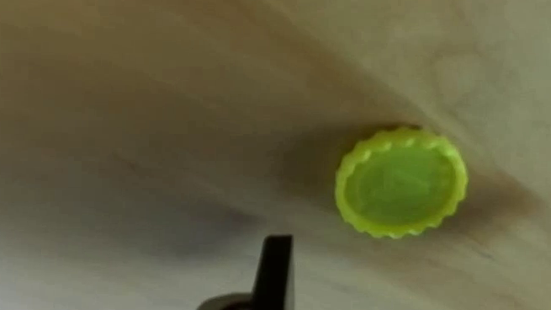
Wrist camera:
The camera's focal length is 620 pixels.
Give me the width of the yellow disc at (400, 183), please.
Roughly 3.3 cm
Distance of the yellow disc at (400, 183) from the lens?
Roughly 15.0 cm
